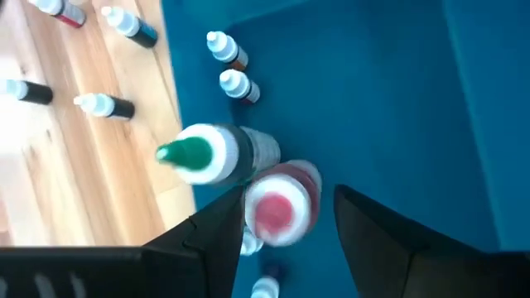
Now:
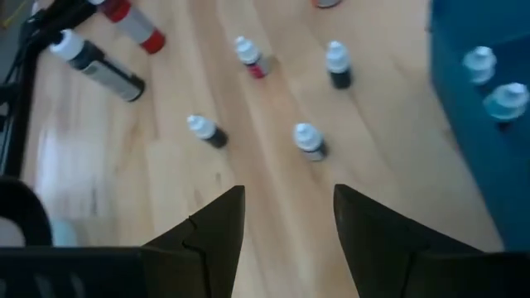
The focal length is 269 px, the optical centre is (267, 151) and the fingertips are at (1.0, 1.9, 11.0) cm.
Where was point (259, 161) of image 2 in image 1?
[81, 119]
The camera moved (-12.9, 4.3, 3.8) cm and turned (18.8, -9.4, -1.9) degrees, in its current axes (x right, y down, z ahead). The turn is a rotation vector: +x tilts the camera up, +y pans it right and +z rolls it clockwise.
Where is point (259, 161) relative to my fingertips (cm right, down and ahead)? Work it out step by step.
Same point in image 1: (81, 119)
Lens distortion: small
Corrected for the turn = (81, 119) rotated by (-18.8, 9.4, 1.9) degrees = (138, 202)
Parallax in x = 138 - 259 = -121 px
Pixels from centre = 138 - 267 = -129 px
Depth = (focal length · move right - pixels from centre · move ahead) / parallax = (269 · (-12.9) - (-129) · 3.8) / (-121) = (-3470.1 - (-490.2)) / (-121) = -2979.9 / (-121) = 24.6 cm
Right of the camera = (x - centre x) · depth / focal length = (259 - 267) · 24.6 / 269 = -0.7 cm
Down from the camera = (y - centre y) · depth / focal length = (161 - 151) · 24.6 / 269 = 0.9 cm
From the fingertips = (right, down, depth) - fingertips = (-0.7, 0.9, 24.6) - (1.0, 1.9, 11.0) = (-1.7, -1.0, 13.6) cm
Is that point where the fingertips would close? no
